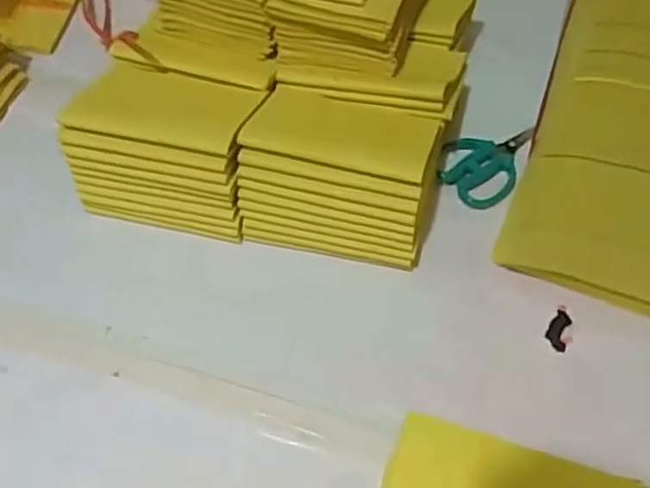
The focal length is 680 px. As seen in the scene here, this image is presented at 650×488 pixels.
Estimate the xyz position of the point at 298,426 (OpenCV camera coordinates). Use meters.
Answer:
(-0.023, 0.160, 0.599)

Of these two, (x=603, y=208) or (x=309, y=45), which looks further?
(x=309, y=45)

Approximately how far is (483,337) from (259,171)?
240 millimetres

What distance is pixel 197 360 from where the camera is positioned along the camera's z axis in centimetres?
61.1

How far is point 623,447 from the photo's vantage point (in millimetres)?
517

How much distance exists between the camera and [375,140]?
0.65 m

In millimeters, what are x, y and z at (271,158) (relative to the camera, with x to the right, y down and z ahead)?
(-46, -73, 583)

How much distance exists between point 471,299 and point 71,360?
347 millimetres

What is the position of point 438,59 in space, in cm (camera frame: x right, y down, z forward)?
(11.4, -18.5, 68.3)

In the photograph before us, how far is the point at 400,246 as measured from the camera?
587 millimetres

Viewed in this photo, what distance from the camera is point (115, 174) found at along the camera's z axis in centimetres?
63.6

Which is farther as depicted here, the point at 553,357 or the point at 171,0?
the point at 171,0

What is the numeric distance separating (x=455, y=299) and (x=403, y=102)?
190mm

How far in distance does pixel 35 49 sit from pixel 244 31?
28.6 cm

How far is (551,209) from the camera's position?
0.60 metres

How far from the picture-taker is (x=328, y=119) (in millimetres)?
650

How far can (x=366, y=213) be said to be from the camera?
0.58m

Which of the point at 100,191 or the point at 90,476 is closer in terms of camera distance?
the point at 90,476

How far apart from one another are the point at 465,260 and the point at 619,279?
0.431 feet

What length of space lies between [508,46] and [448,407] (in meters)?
0.46

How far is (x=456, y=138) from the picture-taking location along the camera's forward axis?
718 millimetres
